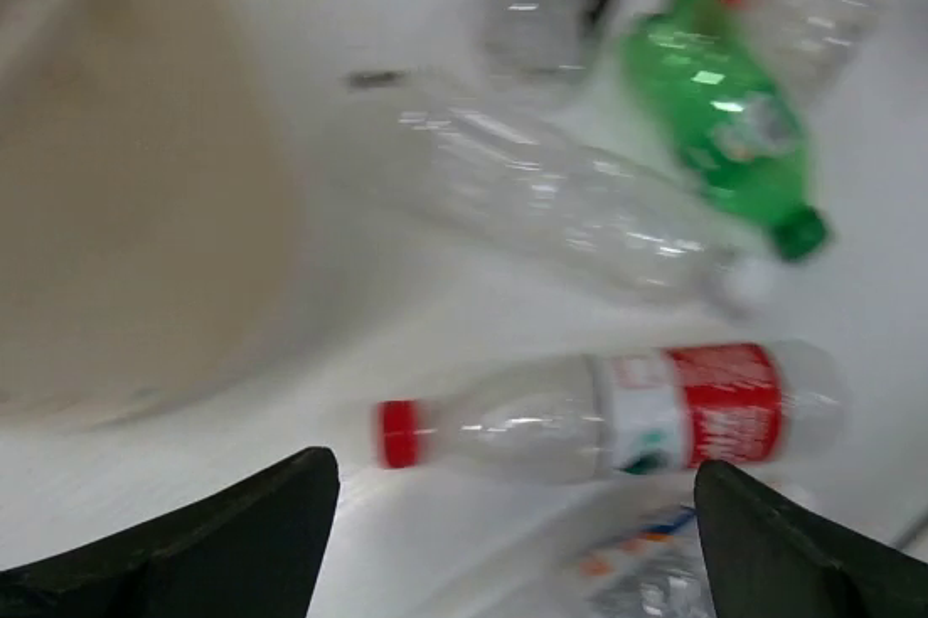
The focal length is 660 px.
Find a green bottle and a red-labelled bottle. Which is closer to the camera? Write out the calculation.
Green bottle: pixel (725, 120), depth ≈ 34.3 cm
Red-labelled bottle: pixel (624, 418), depth ≈ 30.0 cm
Compare the depths: 30.0 < 34.3
Answer: red-labelled bottle
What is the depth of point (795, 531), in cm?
9.7
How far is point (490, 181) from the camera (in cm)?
36.4
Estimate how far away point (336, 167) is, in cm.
35.0
